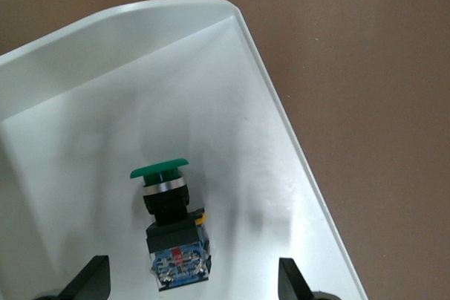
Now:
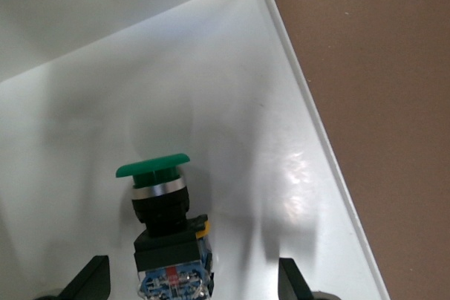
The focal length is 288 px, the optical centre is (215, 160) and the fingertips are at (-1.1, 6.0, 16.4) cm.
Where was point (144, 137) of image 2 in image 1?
[150, 147]
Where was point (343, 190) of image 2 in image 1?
[313, 185]
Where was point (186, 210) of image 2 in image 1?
[186, 203]
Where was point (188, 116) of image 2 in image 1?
[186, 128]
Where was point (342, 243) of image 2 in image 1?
[315, 228]
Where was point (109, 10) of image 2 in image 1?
[118, 50]
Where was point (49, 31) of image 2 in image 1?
[69, 69]
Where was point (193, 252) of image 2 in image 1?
[194, 236]
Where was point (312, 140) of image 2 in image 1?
[287, 145]
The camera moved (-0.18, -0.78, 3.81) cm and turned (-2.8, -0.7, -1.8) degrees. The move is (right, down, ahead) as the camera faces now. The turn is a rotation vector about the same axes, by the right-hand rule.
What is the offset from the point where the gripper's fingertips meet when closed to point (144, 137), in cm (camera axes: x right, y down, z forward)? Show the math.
In image 1: (150, 147)
Lens distortion: small
Without the rotation = (150, 147) rotated by (2.8, 0.7, 1.8) degrees = (154, 131)
Parallax in x = 154 - 144 = 10 px
Pixels from centre = 154 - 215 = -61 px
Depth = (focal length * move right - pixels from centre * move ahead) / parallax = (288 * (-0.18) - (-61) * 3.81) / 10 = (-51.84 - (-232.41)) / 10 = 180.57 / 10 = 18.1 cm
Right of the camera = (x - centre x) * depth / focal length = (144 - 215) * 18.1 / 288 = -4.5 cm
Down from the camera = (y - centre y) * depth / focal length = (137 - 160) * 18.1 / 288 = -1.4 cm
Offset = (right, down, depth) - fingertips = (-4.5, -1.4, 18.1) - (-1.1, 6.0, 16.4) = (-3.4, -7.4, 1.7) cm
Would closing now pinch that exact spot? no
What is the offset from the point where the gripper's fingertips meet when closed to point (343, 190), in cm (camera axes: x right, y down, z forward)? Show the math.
In image 1: (313, 185)
Lens distortion: small
Without the rotation = (313, 185) rotated by (2.8, 0.7, 1.8) degrees = (316, 174)
Parallax in x = 316 - 343 = -27 px
Pixels from centre = 316 - 215 = 101 px
Depth = (focal length * move right - pixels from centre * move ahead) / parallax = (288 * (-0.18) - 101 * 3.81) / (-27) = (-51.84 - 384.81) / (-27) = -436.65 / (-27) = 16.2 cm
Right of the camera = (x - centre x) * depth / focal length = (343 - 215) * 16.2 / 288 = 7.2 cm
Down from the camera = (y - centre y) * depth / focal length = (190 - 160) * 16.2 / 288 = 1.7 cm
Offset = (right, down, depth) - fingertips = (7.2, 1.7, 16.2) - (-1.1, 6.0, 16.4) = (8.3, -4.3, -0.2) cm
Would closing now pinch that exact spot? no
